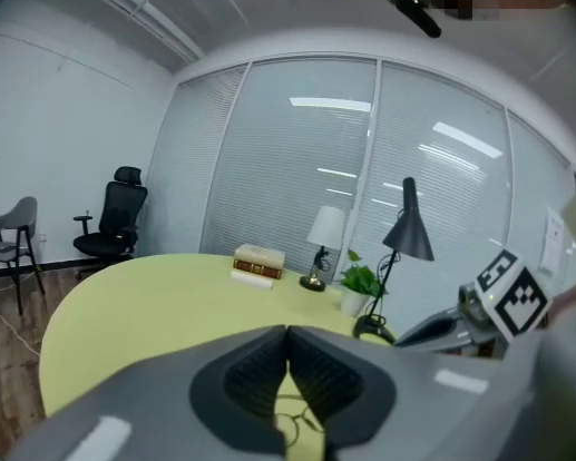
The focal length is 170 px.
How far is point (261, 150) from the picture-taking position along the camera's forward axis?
3.744ft

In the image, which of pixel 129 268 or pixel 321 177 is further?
pixel 321 177

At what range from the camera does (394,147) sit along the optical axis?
0.888 meters

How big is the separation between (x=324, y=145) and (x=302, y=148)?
0.146 m

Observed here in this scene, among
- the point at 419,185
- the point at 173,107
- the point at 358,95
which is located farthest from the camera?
the point at 173,107

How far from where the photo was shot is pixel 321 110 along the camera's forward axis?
101.8 cm

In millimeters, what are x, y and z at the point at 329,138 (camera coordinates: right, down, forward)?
(267, -597, 1006)

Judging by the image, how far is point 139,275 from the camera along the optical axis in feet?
1.366

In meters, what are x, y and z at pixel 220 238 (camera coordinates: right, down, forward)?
(-0.526, 0.062, 1.238)

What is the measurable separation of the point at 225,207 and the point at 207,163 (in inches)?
17.71

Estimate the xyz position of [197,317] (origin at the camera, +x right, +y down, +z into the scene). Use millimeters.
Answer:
(-215, 208, 338)

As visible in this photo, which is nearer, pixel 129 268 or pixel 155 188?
pixel 129 268

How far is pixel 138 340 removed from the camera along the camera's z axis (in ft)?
0.683

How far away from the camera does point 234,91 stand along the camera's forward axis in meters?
1.229

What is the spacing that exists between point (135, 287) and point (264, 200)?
89.9cm

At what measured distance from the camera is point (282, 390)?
210mm

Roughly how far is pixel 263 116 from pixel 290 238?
94.9 centimetres

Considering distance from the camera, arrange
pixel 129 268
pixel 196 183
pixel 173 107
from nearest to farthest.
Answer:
pixel 129 268 → pixel 196 183 → pixel 173 107

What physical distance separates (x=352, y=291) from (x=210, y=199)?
121.5 centimetres

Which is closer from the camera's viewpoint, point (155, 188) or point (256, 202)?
point (256, 202)

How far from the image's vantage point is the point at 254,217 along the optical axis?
3.774 feet

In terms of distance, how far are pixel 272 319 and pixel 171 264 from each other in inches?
18.15

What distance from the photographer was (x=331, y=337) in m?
0.078
